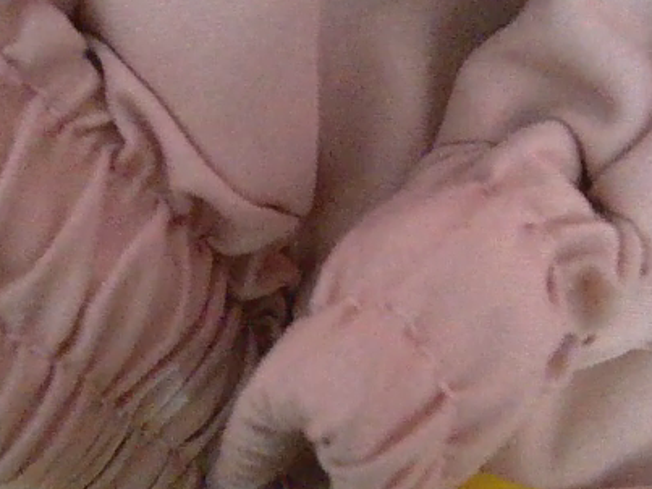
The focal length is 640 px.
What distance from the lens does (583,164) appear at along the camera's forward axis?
6.9 cm

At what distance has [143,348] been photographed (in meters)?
0.061

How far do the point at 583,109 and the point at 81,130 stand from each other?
5.2cm

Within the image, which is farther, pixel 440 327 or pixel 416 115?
pixel 416 115

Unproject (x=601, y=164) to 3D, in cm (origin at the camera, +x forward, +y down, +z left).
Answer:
(6.9, -0.8, -2.9)

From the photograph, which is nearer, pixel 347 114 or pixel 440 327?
pixel 440 327

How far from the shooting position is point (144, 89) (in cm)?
6.4

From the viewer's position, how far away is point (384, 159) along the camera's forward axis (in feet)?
0.263

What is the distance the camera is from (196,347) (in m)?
0.065

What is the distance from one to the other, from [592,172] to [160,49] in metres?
0.047

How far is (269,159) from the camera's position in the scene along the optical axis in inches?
2.85

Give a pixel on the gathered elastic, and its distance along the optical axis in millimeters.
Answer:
[4,274], 54 millimeters

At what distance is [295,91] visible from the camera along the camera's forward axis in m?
0.071

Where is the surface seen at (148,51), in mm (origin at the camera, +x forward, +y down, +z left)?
(66, -20, 19)

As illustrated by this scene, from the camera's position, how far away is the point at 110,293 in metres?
0.058

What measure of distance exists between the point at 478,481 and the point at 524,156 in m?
0.041
